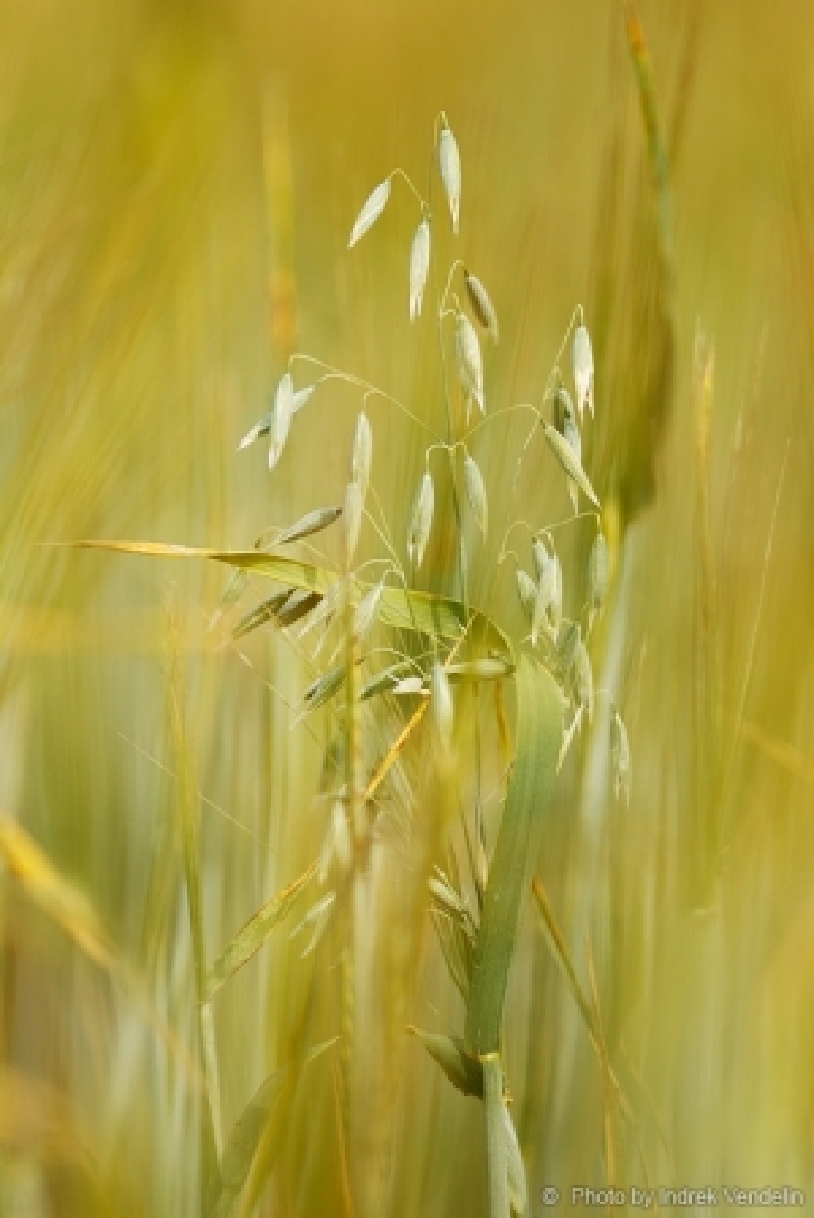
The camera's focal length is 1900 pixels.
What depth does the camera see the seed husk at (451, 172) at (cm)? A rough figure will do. 40
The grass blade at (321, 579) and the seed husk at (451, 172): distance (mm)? 94
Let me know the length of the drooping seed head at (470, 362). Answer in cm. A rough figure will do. 2
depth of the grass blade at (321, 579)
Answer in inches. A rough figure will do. 15
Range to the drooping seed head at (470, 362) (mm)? 390
